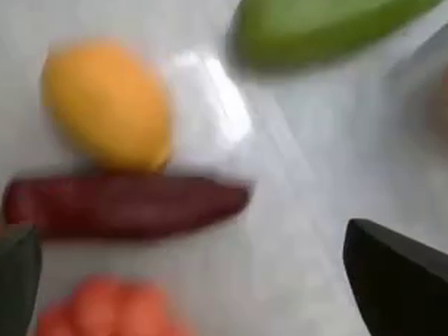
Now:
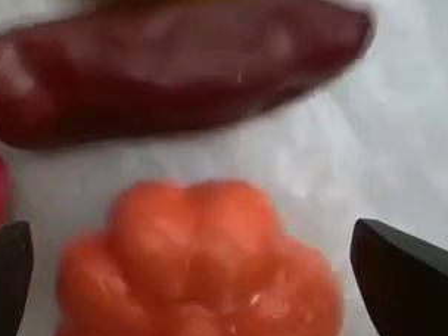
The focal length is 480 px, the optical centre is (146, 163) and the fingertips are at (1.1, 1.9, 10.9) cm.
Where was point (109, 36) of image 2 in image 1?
[85, 191]
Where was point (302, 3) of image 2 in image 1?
[203, 184]
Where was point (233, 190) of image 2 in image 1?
[145, 292]
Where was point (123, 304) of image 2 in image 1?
out of view
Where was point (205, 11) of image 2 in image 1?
[143, 183]
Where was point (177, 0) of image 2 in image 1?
[128, 175]
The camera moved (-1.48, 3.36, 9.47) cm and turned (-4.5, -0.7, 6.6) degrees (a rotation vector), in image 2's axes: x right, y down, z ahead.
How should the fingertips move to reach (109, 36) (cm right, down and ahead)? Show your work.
Match in image 1: (85, 191)
Lens distortion: small
Without the rotation = (85, 191) rotated by (4.5, 0.7, -6.6) degrees = (93, 160)
Parallax in y = 160 - 36 = 124 px
Pixels from centre = 160 - 163 = -3 px
Depth = (focal length * move down - pixels from centre * move ahead) / parallax = (480 * 3.36 - (-3) * 9.47) / 124 = (1612.8 - (-28.41)) / 124 = 1641.21 / 124 = 13.2 cm
Right of the camera = (x - centre x) * depth / focal length = (109 - 146) * 13.2 / 480 = -1.0 cm
Down from the camera = (y - centre y) * depth / focal length = (36 - 163) * 13.2 / 480 = -3.5 cm
Offset = (right, down, depth) - fingertips = (-1.0, -3.5, 13.2) - (1.1, 1.9, 10.9) = (-2.1, -5.4, 2.3) cm
Between the fingers? no
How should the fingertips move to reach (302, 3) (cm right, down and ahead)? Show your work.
Match in image 1: (203, 184)
Lens distortion: small
Without the rotation = (203, 184) rotated by (4.5, 0.7, -6.6) degrees = (209, 139)
Parallax in y = 139 - 3 = 136 px
Pixels from centre = 139 - 163 = -24 px
Depth = (focal length * move down - pixels from centre * move ahead) / parallax = (480 * 3.36 - (-24) * 9.47) / 136 = (1612.8 - (-227.28)) / 136 = 1840.08 / 136 = 13.5 cm
Right of the camera = (x - centre x) * depth / focal length = (302 - 146) * 13.5 / 480 = 4.4 cm
Down from the camera = (y - centre y) * depth / focal length = (3 - 163) * 13.5 / 480 = -4.5 cm
Offset = (right, down, depth) - fingertips = (4.4, -4.5, 13.5) - (1.1, 1.9, 10.9) = (3.3, -6.4, 2.6) cm
Between the fingers? no
